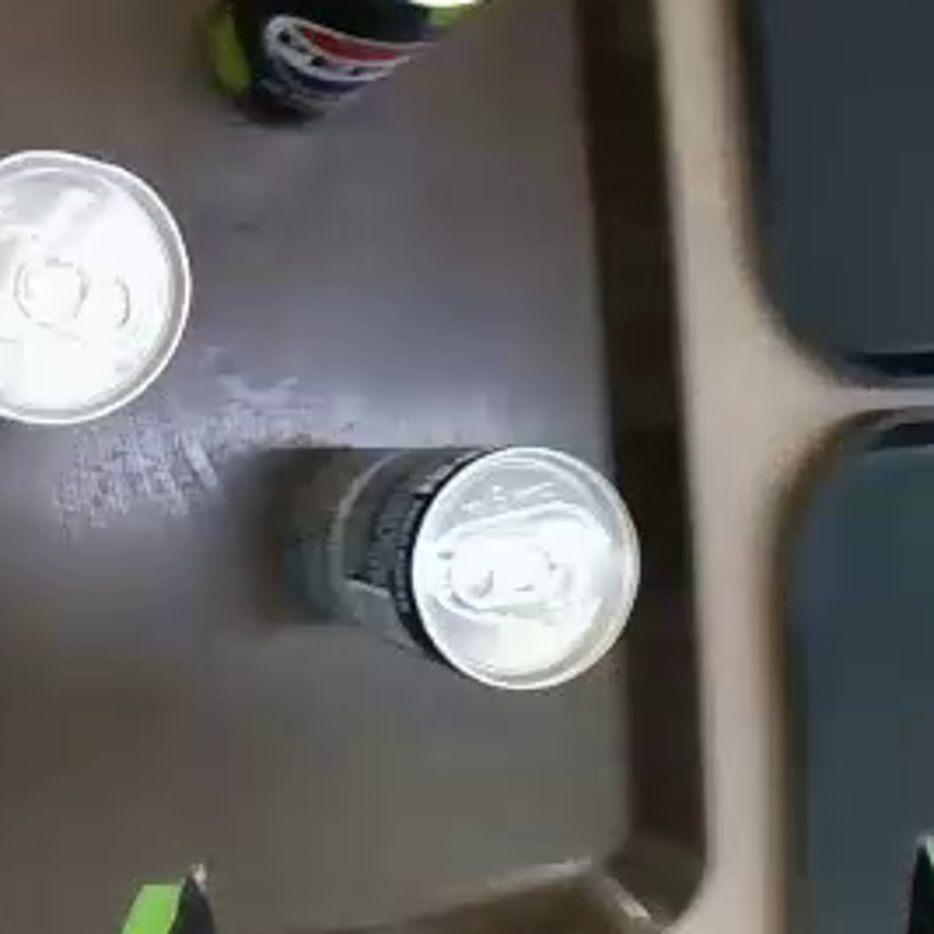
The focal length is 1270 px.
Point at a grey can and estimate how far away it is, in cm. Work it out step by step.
Pixel: (480, 557)
Edges: (467, 449), (467, 673)
Size in the image = 673 - 449 = 224 px
Actual size ≈ 4.6 cm
Distance from the camera = focal length × actual size / size in the image = 1270 × 4.6 / 224 = 26.1 cm
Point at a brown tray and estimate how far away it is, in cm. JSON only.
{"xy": [36, 676], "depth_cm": 34.0}
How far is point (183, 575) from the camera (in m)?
0.36
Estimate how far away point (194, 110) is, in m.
0.35
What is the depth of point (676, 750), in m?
0.41
